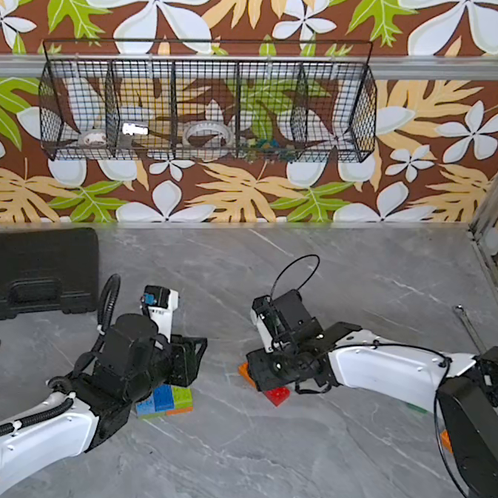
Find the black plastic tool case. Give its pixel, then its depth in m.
(14, 274), 1.055 m
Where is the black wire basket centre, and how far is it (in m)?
(279, 101), 0.986 m
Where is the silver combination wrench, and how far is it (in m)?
(459, 308), 1.091 m
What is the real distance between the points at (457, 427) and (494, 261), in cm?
86.4
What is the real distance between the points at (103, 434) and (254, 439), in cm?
35.4
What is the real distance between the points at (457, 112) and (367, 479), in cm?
70.7
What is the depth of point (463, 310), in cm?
109.0
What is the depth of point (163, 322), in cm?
78.9
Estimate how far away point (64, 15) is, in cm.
89.4
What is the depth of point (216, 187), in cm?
118.5
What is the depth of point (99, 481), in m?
0.878
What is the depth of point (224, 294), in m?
1.113
